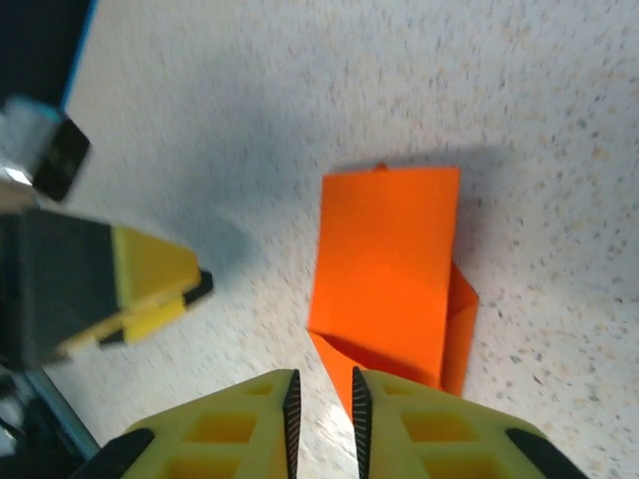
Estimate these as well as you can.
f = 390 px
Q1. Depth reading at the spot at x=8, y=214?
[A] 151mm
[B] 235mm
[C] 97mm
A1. [A]

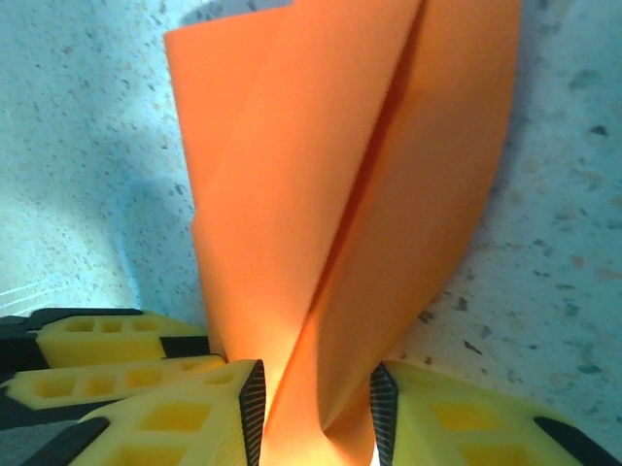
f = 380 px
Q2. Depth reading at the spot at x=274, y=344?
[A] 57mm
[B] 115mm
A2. [B]

